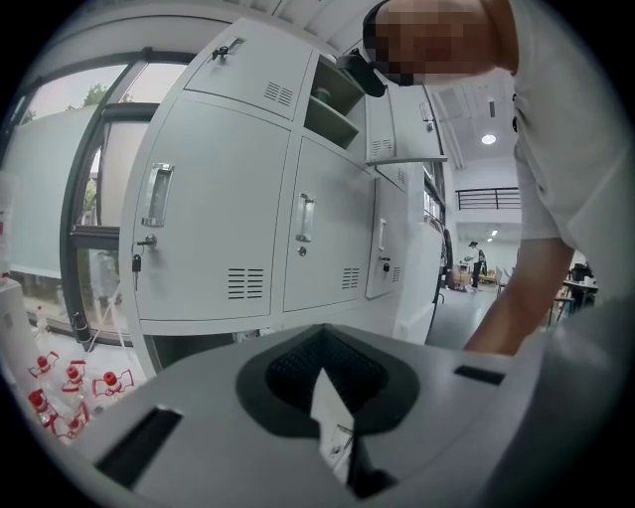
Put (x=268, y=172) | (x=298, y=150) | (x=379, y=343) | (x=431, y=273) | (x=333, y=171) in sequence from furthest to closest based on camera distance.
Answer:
(x=431, y=273)
(x=333, y=171)
(x=298, y=150)
(x=268, y=172)
(x=379, y=343)

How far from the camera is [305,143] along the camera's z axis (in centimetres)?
30.7

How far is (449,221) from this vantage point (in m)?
4.025

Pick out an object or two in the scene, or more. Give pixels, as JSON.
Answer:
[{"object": "window", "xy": [60, 178]}]

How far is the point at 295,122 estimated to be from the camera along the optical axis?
0.936 ft

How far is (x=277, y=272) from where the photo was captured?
305mm

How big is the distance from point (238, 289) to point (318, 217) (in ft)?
0.767

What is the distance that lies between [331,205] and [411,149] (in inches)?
12.96

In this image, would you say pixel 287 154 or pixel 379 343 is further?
pixel 287 154

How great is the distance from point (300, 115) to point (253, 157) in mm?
179

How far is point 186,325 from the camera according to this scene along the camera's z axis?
0.207 m

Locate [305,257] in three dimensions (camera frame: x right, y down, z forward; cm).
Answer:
(-2.7, 0.9, 34.0)

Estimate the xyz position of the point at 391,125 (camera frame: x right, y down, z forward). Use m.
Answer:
(0.257, -0.449, 0.394)

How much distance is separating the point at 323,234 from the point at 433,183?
4.246m

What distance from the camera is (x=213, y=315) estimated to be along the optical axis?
236mm

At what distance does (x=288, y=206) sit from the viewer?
304 mm

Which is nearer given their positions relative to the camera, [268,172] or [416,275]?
[268,172]

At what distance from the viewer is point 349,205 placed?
1.325 feet
